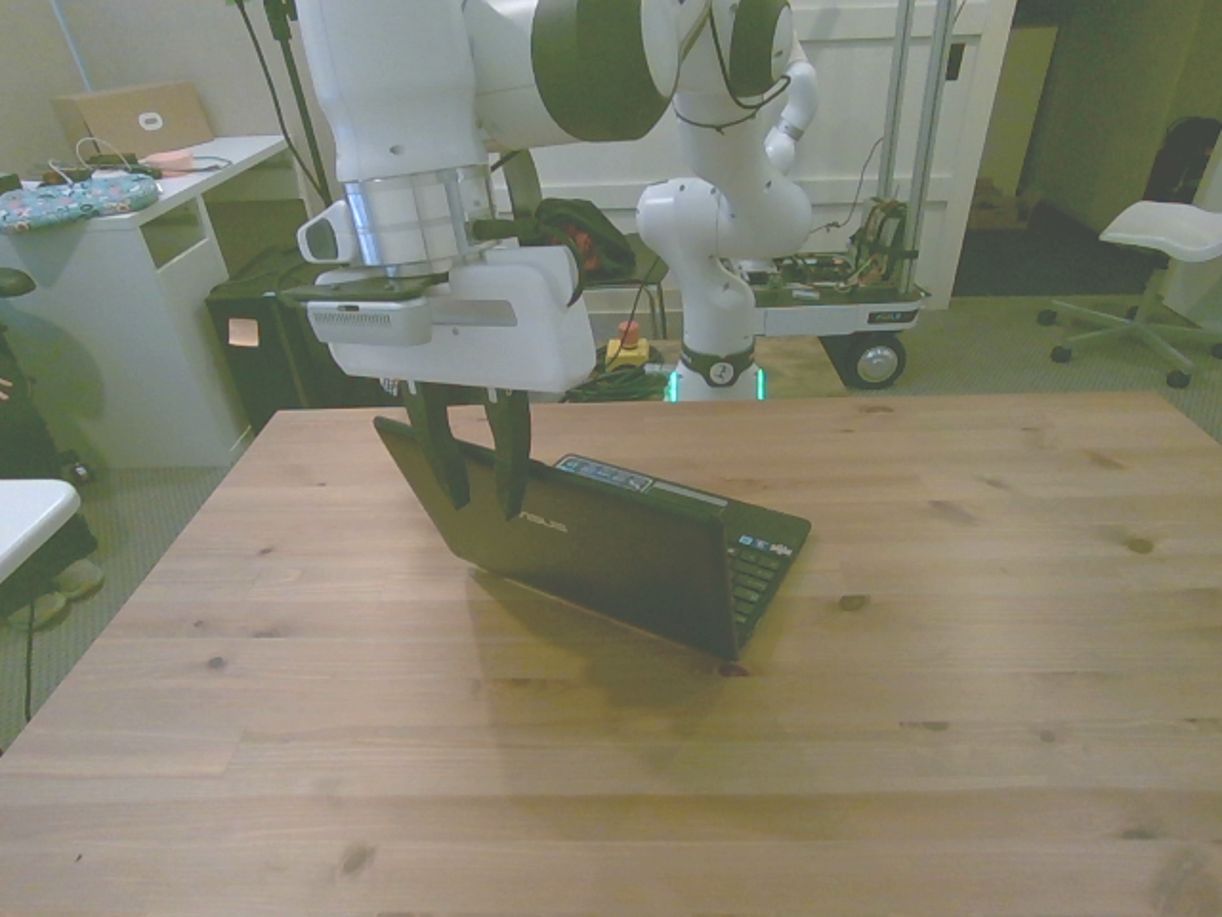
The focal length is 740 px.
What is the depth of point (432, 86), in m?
0.379
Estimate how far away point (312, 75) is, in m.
0.384
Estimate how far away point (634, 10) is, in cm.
39.0
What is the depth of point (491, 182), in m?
0.425
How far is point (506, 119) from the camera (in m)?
0.442
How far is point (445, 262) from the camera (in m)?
0.422
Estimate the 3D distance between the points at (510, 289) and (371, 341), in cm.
12.7
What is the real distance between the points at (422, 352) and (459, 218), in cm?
9.1
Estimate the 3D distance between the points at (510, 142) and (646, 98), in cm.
9.6
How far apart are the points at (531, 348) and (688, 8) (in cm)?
25.8
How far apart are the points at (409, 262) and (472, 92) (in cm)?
9.9
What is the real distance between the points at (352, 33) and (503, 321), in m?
0.155
